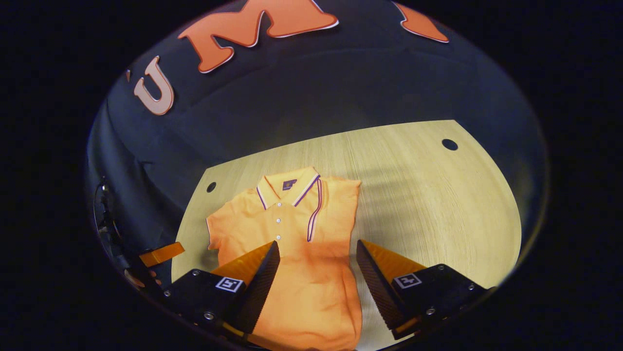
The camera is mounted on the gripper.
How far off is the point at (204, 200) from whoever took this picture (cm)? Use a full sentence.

The point at (204, 200) lies at roughly 47.0 cm from the camera.

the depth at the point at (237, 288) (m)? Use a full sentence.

The camera sees the point at (237, 288) at a depth of 0.058 m.

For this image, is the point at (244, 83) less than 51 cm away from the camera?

Yep.

